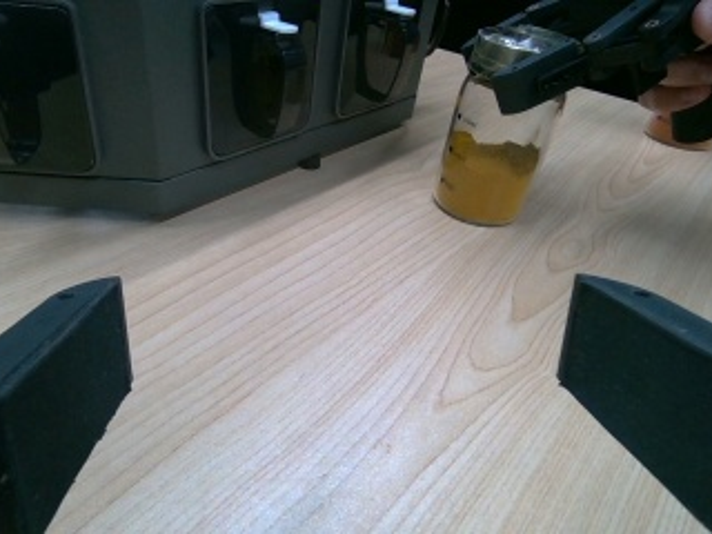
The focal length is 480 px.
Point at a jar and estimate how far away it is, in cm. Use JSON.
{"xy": [495, 145], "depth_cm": 28.2}
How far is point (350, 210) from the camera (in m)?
0.307
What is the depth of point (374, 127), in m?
0.412
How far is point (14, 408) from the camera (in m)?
0.059
